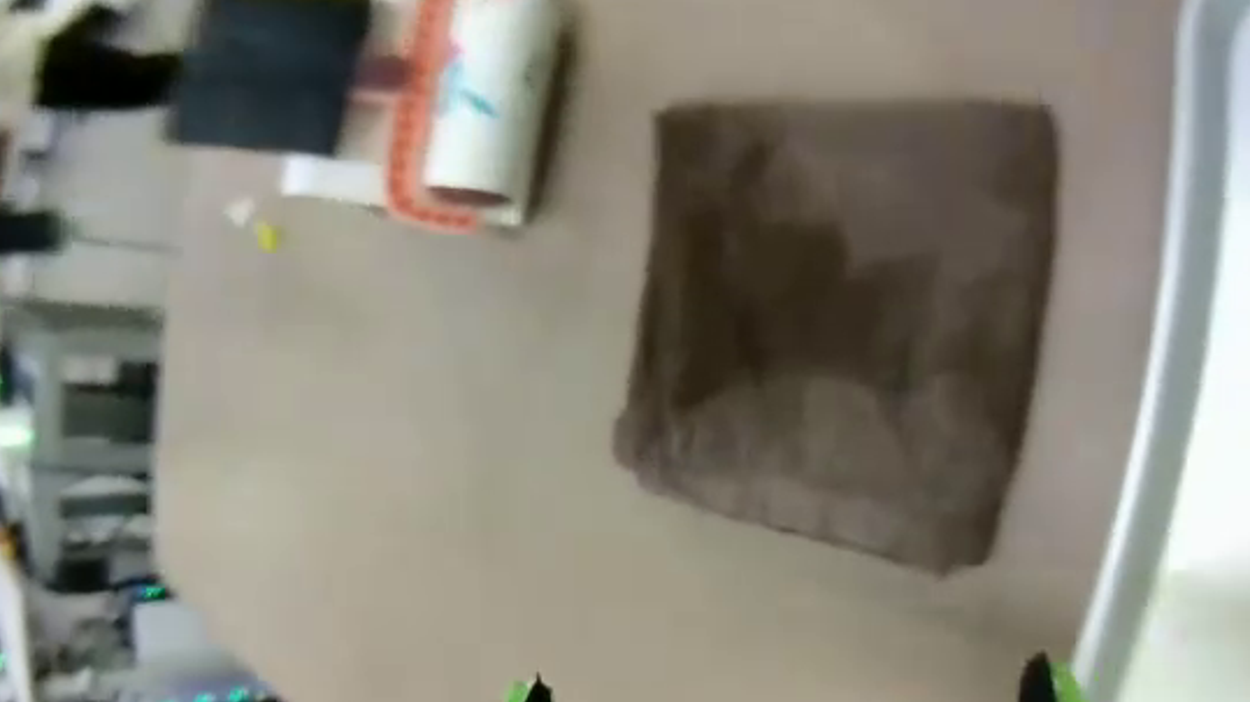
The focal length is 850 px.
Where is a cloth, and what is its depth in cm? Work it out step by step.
Location: (853, 256)
Endpoints: (807, 534), (866, 108)
Size in pixels = sqrt((866 - 807)^2 + (534 - 108)^2) = 430 px
True size ≈ 15.9 cm
Depth = focal length * true size / size in pixels = 850 * 15.9 / 430 = 31.4 cm
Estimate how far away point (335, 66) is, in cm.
32.8
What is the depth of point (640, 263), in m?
0.357
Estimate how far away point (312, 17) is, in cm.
32.1
